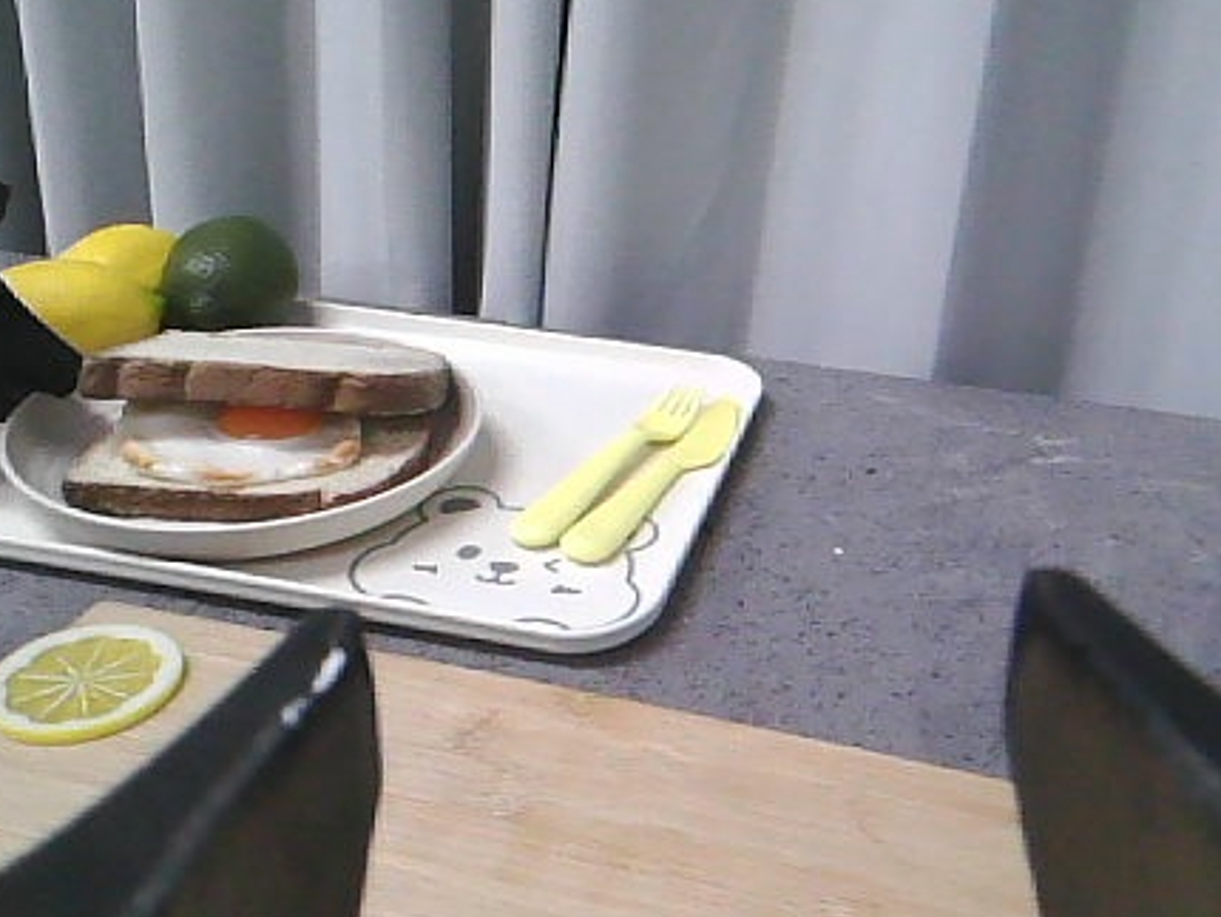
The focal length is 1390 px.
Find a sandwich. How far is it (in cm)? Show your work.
Location: (239, 427)
Opposite edges: (116, 425), (448, 432)
Size in pixels = √((448 - 116)² + (432 - 425)²) = 332 px
Real size ≈ 13.8 cm
Distance from the camera = focal length · real size / size in pixels = 1390 · 13.8 / 332 = 57.8 cm
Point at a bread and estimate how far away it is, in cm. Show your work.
Location: (214, 370)
Opposite edges: (84, 365), (450, 380)
Size in pixels = √((450 - 84)² + (380 - 365)²) = 366 px
Real size ≈ 14.6 cm
Distance from the camera = focal length · real size / size in pixels = 1390 · 14.6 / 366 = 55.4 cm
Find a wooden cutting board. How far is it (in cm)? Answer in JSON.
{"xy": [592, 855], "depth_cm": 38.9}
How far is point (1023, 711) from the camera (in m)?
0.109
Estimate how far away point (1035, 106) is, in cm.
72.6
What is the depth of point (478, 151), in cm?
80.8
